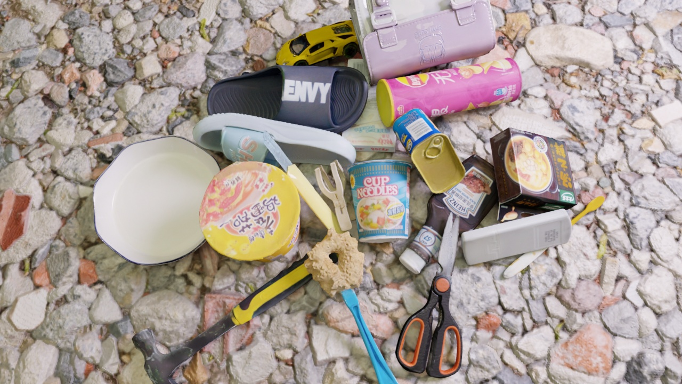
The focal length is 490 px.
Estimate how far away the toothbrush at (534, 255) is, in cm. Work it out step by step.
Opposite edges: (504, 277), (604, 197)
True span parallel to the image plane ≈ 18.8 cm
Span in the image = √((604 - 504)² + (277 - 197)²) = 128 px
Distance from the camera = focal length × true span / span in the image = 490 × 18.8 / 128 = 72.0 cm
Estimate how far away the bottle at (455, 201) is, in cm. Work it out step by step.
Opposite edges: (493, 166), (403, 264)
True span parallel to the image plane ≈ 19.6 cm
Span in the image = √((493 - 403)² + (264 - 166)²) = 133 px
Distance from the camera = focal length × true span / span in the image = 490 × 19.6 / 133 = 72.2 cm
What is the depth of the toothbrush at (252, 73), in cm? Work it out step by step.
Opposite edges: (242, 72), (365, 78)
True span parallel to the image plane ≈ 20.0 cm
Span in the image = √((365 - 242)² + (78 - 72)²) = 123 px
Distance from the camera = focal length × true span / span in the image = 490 × 20.0 / 123 = 79.7 cm
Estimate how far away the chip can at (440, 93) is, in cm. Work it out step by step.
Opposite edges: (377, 105), (521, 80)
True span parallel to the image plane ≈ 22.3 cm
Span in the image = √((521 - 377)² + (105 - 80)²) = 146 px
Distance from the camera = focal length × true span / span in the image = 490 × 22.3 / 146 = 74.8 cm
